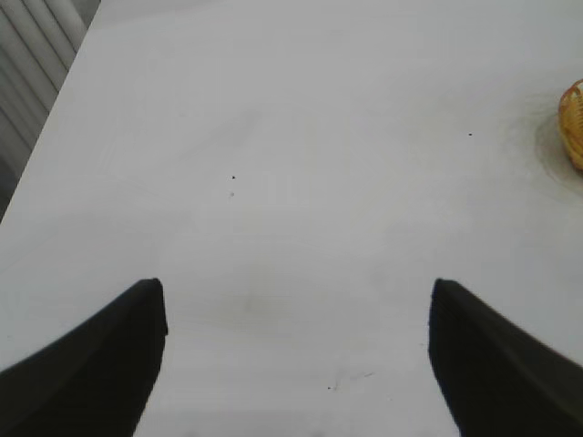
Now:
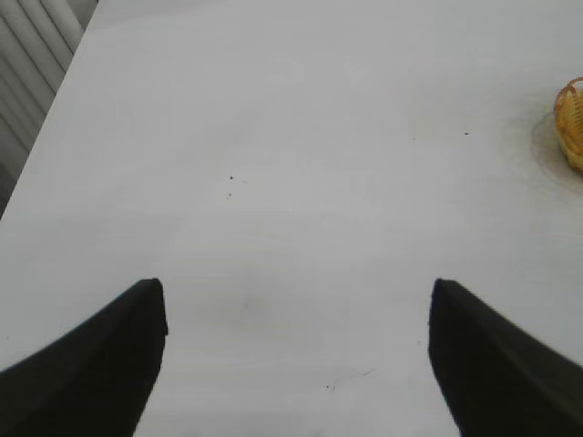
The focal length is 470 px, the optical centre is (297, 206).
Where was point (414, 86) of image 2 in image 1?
[417, 86]
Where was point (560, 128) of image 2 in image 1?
[564, 129]
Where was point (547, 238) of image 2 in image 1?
[549, 239]
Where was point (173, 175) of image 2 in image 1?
[175, 174]
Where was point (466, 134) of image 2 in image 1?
[470, 135]
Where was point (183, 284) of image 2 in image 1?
[185, 284]
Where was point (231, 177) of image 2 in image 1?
[233, 177]
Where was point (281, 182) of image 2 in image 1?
[284, 182]
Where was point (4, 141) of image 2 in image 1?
[6, 138]
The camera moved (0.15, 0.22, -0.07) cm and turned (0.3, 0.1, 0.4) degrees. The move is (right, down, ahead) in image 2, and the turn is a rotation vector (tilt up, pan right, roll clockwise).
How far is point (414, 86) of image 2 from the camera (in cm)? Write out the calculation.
Match in image 1: (417, 86)
Lens distortion: small
With the camera's turn undone = (417, 86) rotated by (-0.3, -0.1, -0.4) degrees = (415, 88)
Parallax in y = 88 - 86 = 2 px, too small to triangulate
Depth ≈ 50.2 cm
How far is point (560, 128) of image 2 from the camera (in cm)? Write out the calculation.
Match in image 1: (564, 129)
Lens distortion: small
With the camera's turn undone = (564, 129) rotated by (-0.3, -0.1, -0.4) degrees = (562, 130)
Parallax in x = 562 - 560 = 2 px, too small to triangulate
Depth ≈ 41.8 cm
